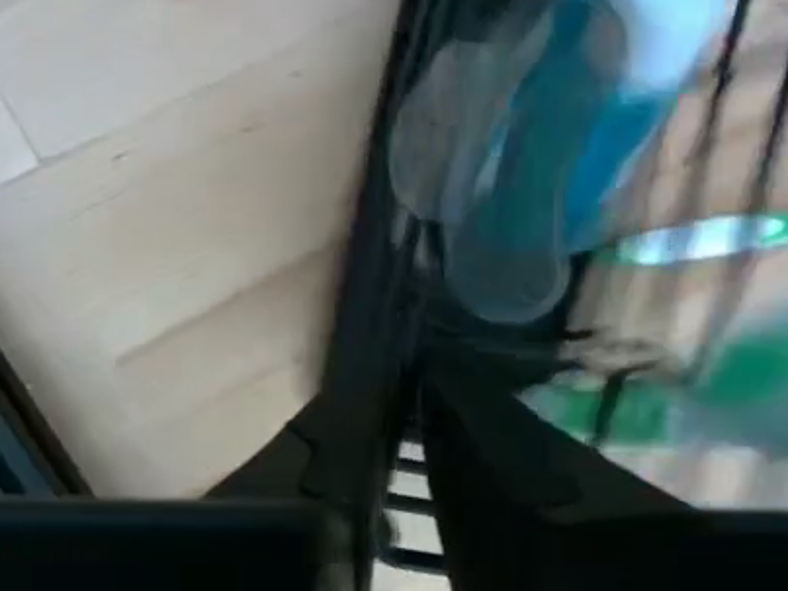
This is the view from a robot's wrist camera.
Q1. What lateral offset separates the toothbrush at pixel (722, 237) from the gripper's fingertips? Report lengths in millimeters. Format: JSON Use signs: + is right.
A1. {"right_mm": 130}

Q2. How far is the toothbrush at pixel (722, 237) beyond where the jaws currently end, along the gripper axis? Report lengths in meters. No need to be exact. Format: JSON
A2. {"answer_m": 0.13}

